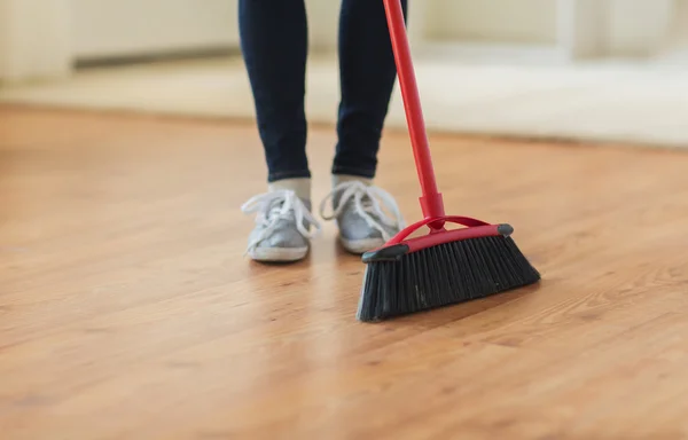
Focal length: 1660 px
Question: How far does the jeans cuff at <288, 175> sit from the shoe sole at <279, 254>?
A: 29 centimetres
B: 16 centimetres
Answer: B: 16 centimetres

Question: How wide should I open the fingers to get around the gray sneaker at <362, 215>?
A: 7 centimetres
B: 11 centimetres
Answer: B: 11 centimetres

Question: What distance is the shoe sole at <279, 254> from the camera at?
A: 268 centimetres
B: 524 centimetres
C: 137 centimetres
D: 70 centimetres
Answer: A: 268 centimetres

